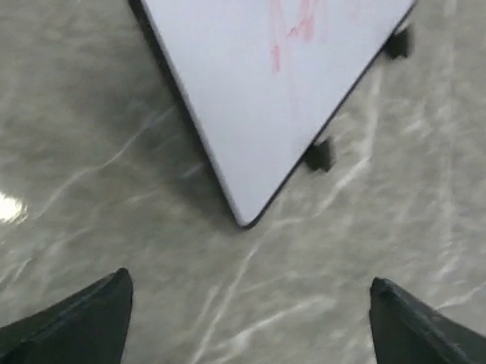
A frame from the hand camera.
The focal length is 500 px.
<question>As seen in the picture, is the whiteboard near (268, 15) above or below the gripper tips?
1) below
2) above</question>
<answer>2)</answer>
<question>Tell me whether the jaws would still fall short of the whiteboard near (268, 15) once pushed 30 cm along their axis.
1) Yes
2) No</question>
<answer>2)</answer>
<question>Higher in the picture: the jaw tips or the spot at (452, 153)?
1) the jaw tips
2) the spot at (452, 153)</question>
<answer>2)</answer>
